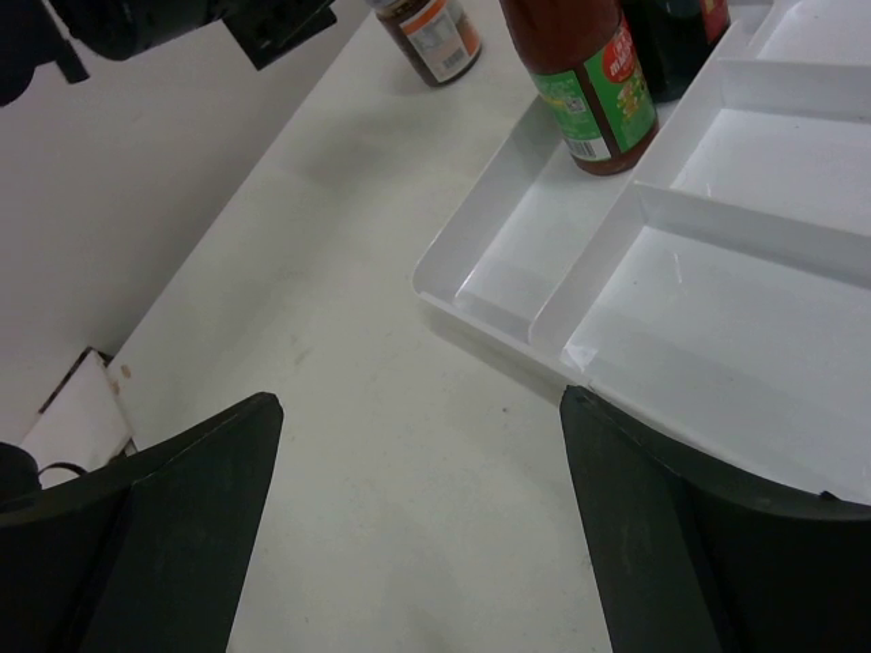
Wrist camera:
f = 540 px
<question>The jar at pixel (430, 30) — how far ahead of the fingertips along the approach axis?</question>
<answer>~0.374 m.</answer>
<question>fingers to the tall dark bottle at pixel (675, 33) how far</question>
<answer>~0.261 m.</answer>
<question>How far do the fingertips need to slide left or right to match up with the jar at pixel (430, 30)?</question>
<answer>0.002 m right.</answer>
